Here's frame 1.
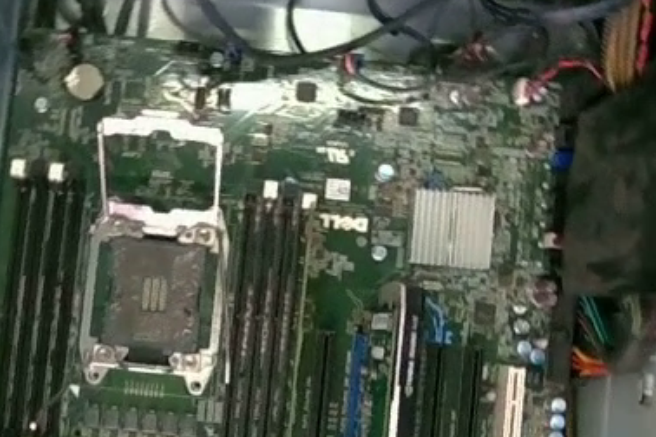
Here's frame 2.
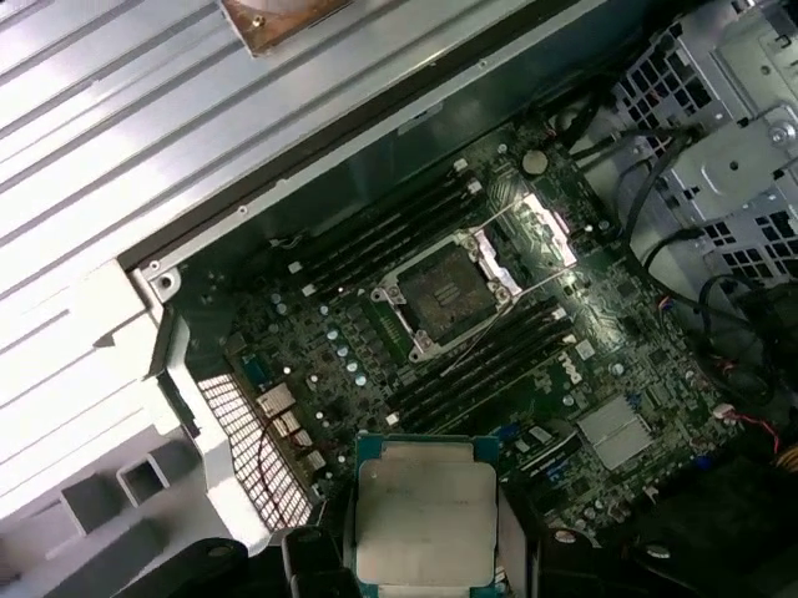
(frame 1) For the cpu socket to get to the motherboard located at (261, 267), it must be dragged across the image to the right.
